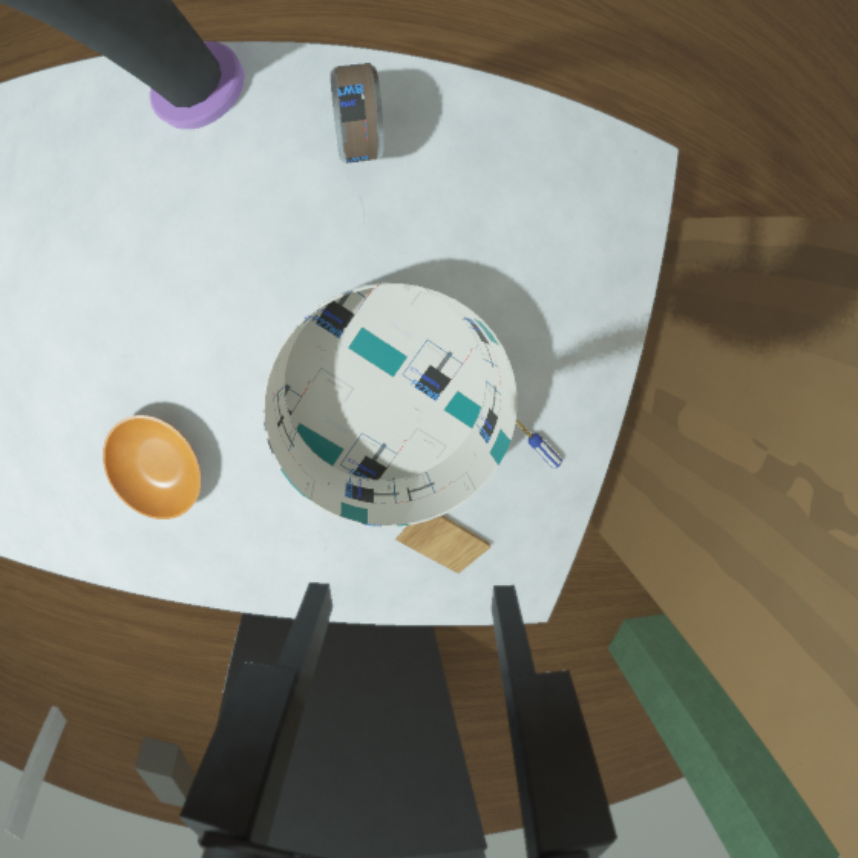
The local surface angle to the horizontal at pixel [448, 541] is 10 deg.
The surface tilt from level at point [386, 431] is 0 deg.
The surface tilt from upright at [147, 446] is 90 deg.
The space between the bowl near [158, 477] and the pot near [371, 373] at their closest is 3.7 inches.
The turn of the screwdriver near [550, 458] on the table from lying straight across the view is 45 deg.
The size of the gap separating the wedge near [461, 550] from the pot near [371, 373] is 1.5 inches.
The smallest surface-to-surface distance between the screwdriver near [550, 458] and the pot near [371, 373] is 0.6 inches.
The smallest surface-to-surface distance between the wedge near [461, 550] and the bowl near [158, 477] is 8.5 inches.
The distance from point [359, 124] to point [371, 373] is 8.6 inches.
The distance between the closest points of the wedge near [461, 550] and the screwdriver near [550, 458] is 4.5 inches.
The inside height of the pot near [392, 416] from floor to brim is 3.2 inches.
